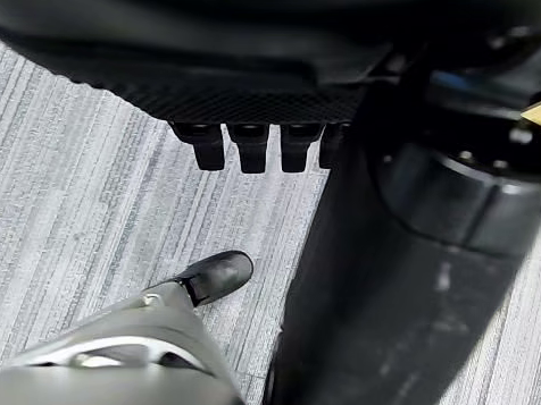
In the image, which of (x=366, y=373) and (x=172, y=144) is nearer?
(x=366, y=373)

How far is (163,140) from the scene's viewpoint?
1.959ft

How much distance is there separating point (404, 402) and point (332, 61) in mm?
60

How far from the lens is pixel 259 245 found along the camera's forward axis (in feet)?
1.99

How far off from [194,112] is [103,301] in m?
0.57

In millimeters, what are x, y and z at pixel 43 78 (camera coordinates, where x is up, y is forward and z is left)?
(201, 579, 368)

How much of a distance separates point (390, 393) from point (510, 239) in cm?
3.4

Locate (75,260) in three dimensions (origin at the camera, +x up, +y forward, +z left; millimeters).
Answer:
(-93, 560, 311)

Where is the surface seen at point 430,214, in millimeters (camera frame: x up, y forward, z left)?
(-2, 44, -21)

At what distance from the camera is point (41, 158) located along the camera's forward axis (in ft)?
1.86

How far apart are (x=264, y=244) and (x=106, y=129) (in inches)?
12.90

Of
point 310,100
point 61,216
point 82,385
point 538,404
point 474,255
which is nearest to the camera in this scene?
point 474,255

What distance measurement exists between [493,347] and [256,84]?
82.5cm

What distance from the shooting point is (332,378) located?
0.06m

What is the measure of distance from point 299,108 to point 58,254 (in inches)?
23.69

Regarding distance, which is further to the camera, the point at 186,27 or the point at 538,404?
the point at 538,404

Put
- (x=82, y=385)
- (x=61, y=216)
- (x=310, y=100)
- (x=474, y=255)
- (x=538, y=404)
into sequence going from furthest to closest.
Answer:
(x=538, y=404), (x=61, y=216), (x=82, y=385), (x=310, y=100), (x=474, y=255)

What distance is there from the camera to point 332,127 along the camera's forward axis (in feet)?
0.41

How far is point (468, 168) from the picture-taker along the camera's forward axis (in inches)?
1.60

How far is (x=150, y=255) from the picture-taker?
0.58 m

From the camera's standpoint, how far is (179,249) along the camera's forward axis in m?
0.58

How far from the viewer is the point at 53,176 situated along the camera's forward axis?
0.57 metres
